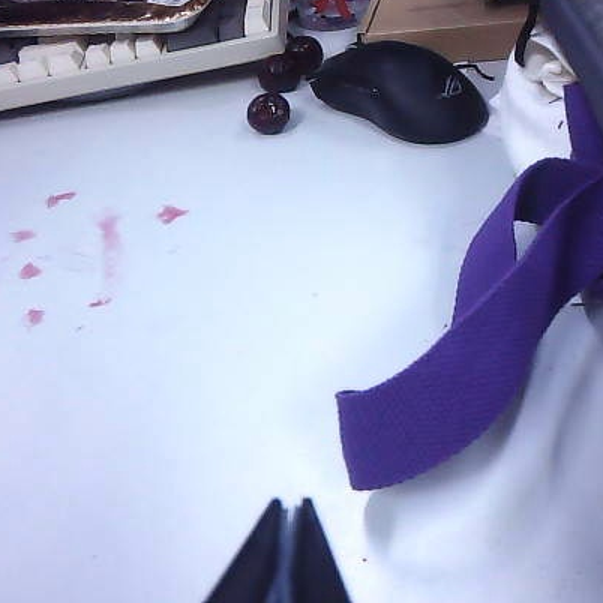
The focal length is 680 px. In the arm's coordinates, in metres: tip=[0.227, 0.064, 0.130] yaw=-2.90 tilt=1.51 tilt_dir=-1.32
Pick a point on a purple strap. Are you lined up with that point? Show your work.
Purple strap: pixel (495, 335)
Where the gripper would land if lowered vertically: below the image
Offset right in the image ≈ 0.040 m
Offset up in the image ≈ 0.107 m
Image right, in the arm's axes = (cos(yaw), sin(yaw)) = (cos(-2.90), sin(-2.90)) = (-0.971, -0.239)
Image up, in the arm's axes = (-sin(yaw), cos(yaw)) = (0.239, -0.971)
Move = offset right × image right + offset up × image up = 0.040 × (-0.971, -0.239) + 0.107 × (0.239, -0.971) = (-0.013, -0.113) m
New position = tip + move = (0.227, 0.064) + (-0.013, -0.113) = (0.214, -0.049) m
Length of the move = √((-0.013)² + (-0.113)²) = 0.114 m
Lined up (within 0.02 m)? 0.114 ≥ 0.02, so no
